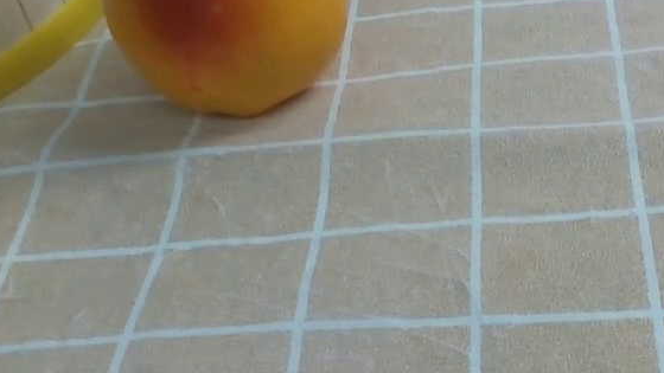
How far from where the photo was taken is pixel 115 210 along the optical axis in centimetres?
35.6

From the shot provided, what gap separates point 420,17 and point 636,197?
0.424ft

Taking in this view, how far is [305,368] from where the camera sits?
0.952 ft

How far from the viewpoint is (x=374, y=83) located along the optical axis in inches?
15.06

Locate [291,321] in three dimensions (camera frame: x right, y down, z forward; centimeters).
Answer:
(-1.2, 3.8, 30.4)

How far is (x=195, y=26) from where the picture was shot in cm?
34.1

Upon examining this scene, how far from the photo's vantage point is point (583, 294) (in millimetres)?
291

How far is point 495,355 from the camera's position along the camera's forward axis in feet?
0.921

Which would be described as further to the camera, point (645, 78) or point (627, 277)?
point (645, 78)

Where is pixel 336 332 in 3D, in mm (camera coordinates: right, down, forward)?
(1, 40, 298)

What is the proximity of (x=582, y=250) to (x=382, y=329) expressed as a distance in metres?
0.062

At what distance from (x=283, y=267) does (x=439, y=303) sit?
0.166 feet

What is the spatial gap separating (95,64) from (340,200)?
0.135m

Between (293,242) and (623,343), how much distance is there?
0.106 metres

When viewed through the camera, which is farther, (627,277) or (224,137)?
(224,137)

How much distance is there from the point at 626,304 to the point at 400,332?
62mm

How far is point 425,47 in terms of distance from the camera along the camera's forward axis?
0.394 metres

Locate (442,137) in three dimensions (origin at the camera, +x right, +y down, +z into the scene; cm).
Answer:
(3.6, -1.6, 35.2)

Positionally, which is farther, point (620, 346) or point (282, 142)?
point (282, 142)

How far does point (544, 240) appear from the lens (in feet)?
1.012

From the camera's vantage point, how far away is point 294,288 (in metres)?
0.314
